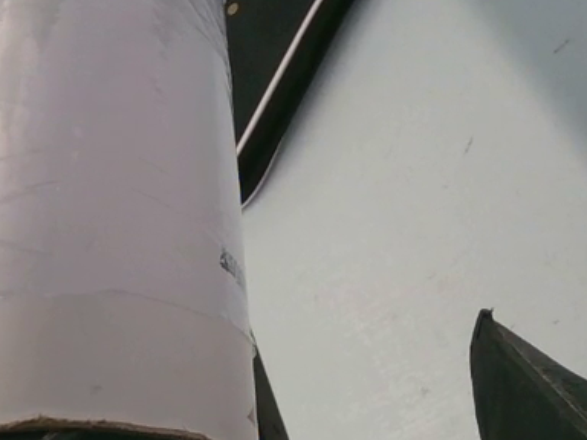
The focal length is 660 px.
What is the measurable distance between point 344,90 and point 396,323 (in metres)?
0.151

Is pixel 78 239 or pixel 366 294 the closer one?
pixel 78 239

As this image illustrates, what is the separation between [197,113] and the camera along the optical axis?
5.69 inches

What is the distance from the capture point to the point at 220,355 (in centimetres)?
11.3

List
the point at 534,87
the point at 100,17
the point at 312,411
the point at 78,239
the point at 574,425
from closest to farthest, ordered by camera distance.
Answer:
1. the point at 574,425
2. the point at 78,239
3. the point at 100,17
4. the point at 534,87
5. the point at 312,411

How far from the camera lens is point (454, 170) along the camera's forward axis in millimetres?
359

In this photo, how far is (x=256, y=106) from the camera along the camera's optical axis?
16.18 inches

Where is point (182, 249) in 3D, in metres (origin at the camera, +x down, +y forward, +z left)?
(0.005, 0.119, 0.020)

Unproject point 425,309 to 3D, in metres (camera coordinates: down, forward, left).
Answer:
(0.048, 0.348, -0.071)

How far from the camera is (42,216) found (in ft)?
0.370

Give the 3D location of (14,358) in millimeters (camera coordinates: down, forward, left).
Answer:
(20, 96, 40)

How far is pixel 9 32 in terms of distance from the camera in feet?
0.466

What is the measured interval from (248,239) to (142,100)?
0.973ft

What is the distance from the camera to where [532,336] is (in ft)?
1.025

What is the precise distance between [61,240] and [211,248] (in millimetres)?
27

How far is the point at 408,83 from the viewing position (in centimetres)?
39.1

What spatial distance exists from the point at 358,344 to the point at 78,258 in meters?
0.273

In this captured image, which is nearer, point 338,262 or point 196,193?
point 196,193

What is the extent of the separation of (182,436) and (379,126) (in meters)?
0.315

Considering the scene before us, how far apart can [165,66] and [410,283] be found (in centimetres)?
24.0

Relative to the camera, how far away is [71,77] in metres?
0.133

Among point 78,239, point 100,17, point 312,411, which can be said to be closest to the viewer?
point 78,239

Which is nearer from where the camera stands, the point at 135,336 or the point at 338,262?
the point at 135,336
